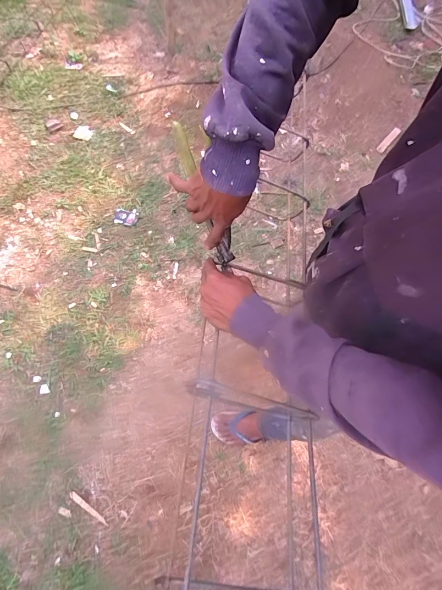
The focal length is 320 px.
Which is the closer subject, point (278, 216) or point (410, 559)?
point (410, 559)

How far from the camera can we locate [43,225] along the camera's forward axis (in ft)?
4.59

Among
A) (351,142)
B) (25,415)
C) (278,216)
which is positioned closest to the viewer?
(25,415)

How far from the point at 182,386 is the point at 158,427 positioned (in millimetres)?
156

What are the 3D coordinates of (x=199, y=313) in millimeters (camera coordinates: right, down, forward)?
(-95, 66, 1285)

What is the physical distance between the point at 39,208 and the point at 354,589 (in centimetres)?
183.3

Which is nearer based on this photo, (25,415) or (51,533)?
(51,533)

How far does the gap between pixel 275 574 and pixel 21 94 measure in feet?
8.41

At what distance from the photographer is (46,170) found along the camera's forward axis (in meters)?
1.52

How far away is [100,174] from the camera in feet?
5.08

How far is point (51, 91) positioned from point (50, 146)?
19.02 inches

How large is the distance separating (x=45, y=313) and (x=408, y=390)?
50.45 inches

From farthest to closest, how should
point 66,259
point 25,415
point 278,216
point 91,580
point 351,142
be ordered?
point 351,142 → point 278,216 → point 66,259 → point 25,415 → point 91,580

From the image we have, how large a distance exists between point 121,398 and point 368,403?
0.99 m

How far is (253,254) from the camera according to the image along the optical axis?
4.834 feet

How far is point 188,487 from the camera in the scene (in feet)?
3.44

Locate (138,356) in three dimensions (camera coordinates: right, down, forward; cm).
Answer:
(-31.7, 22.5, 119.9)

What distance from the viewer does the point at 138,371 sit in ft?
3.85

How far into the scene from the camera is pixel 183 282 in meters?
1.36

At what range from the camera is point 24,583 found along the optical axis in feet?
3.08

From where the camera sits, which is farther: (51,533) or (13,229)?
(13,229)

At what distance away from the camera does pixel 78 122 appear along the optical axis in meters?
1.70

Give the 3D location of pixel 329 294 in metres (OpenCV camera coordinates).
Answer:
(0.145, -0.004, 0.457)
